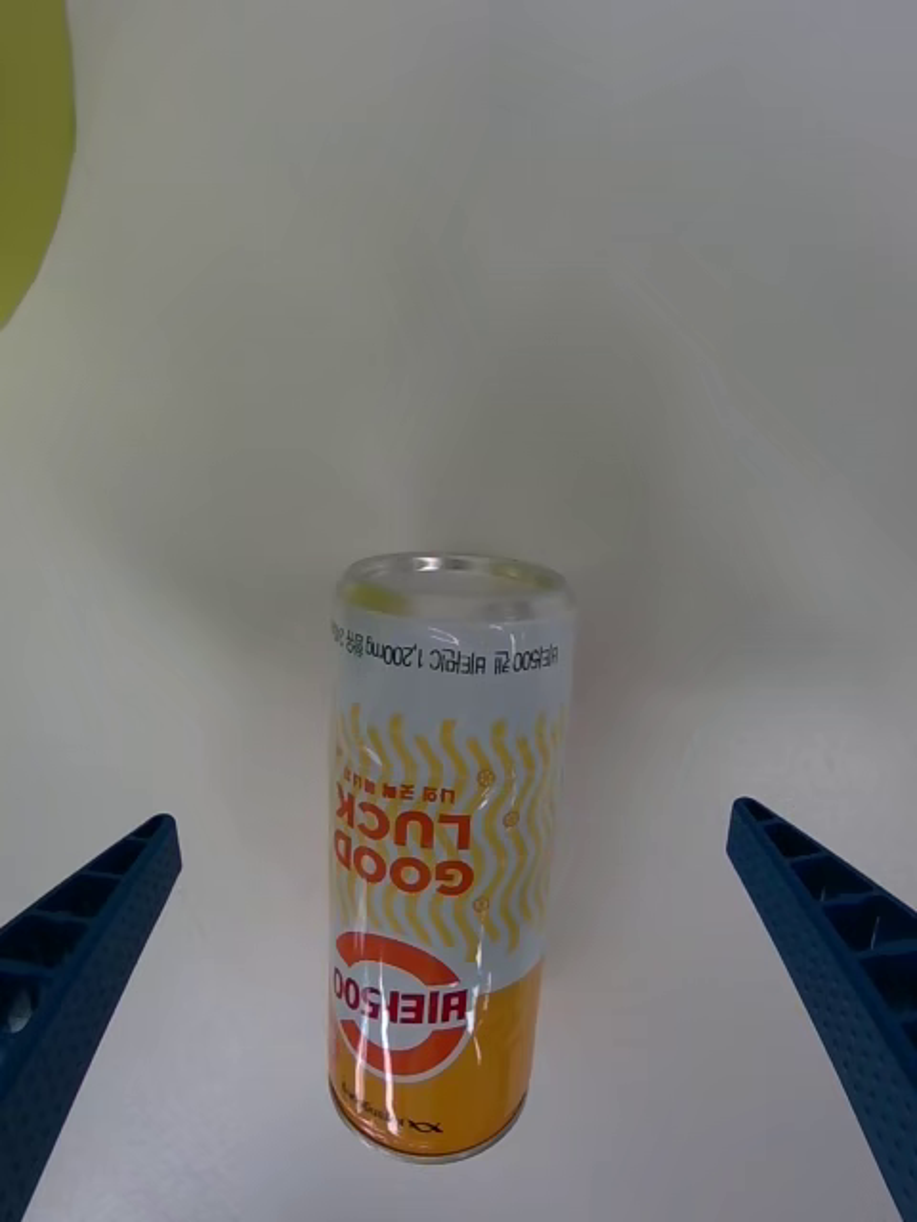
Estimate depth: the can at [436, 898]. Use millimetres. Number only. -> 152
Estimate the can at [436, 898]'s real width, not how big it looks in the image. Use millimetres. Number only. -> 47
Figure out the length of the can at [436, 898]. Use millimetres. Number only. -> 140
